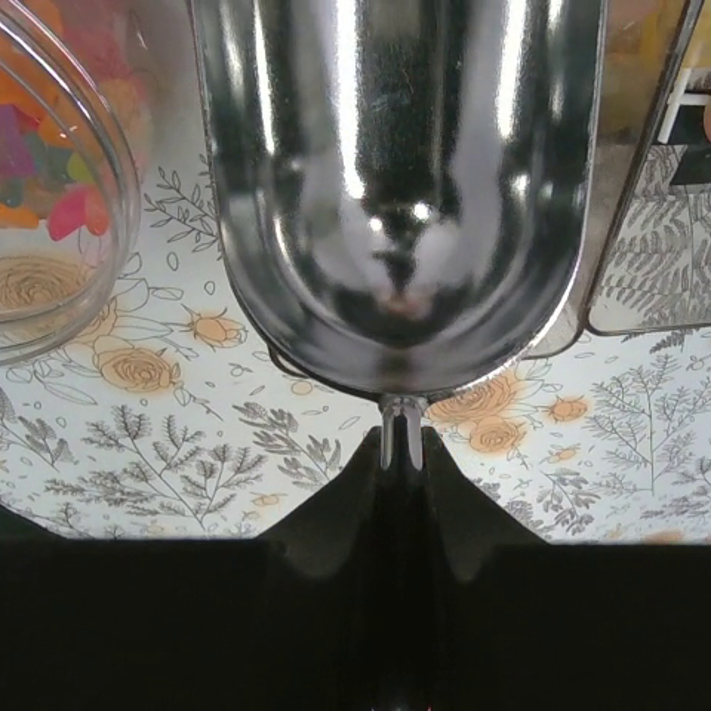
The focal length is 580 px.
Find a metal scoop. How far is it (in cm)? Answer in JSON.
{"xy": [400, 144], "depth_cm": 10.6}
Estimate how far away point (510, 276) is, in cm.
11.3
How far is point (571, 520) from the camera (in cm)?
39.8
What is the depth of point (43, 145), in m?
0.121
